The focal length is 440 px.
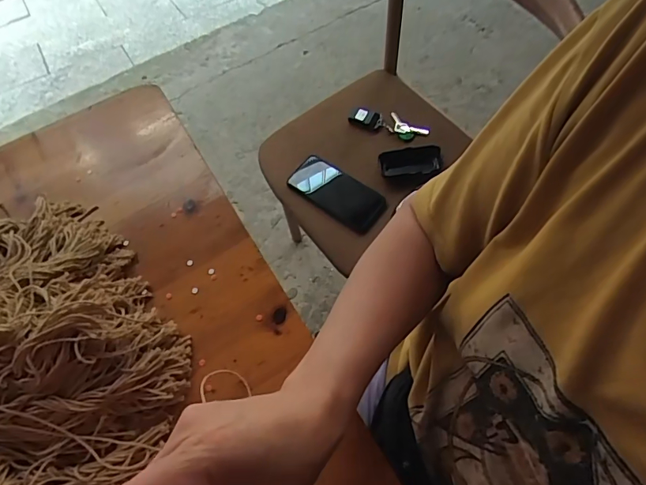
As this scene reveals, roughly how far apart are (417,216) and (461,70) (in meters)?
1.14

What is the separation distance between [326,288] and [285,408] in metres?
0.88

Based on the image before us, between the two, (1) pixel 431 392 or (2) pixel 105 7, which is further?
(2) pixel 105 7

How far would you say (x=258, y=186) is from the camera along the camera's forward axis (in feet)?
4.12

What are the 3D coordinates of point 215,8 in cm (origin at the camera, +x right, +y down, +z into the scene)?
(-44.7, -97.8, 184.5)

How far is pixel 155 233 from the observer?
426 millimetres

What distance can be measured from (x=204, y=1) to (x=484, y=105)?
132.2 centimetres

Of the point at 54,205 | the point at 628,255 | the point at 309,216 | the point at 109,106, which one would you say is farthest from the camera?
the point at 309,216

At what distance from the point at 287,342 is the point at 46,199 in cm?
28.4

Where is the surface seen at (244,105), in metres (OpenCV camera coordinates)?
(-0.249, -0.434, 1.398)

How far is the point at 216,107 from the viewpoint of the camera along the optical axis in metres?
1.38

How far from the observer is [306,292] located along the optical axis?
1.13 meters

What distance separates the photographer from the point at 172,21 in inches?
69.52

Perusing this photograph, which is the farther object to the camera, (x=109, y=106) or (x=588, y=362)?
(x=109, y=106)

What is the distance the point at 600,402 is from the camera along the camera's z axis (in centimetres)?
22.0

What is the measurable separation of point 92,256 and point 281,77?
1.19 metres

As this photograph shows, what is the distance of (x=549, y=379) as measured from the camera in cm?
24.3

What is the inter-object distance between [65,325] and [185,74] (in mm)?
1332

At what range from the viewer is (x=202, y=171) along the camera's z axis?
1.480ft

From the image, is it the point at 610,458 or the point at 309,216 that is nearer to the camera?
the point at 610,458

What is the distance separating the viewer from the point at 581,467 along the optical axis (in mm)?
234

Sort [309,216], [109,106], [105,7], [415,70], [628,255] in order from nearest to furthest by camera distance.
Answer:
1. [628,255]
2. [109,106]
3. [309,216]
4. [415,70]
5. [105,7]

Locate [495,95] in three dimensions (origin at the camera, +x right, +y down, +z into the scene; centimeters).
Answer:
(50.3, -42.7, 128.8)
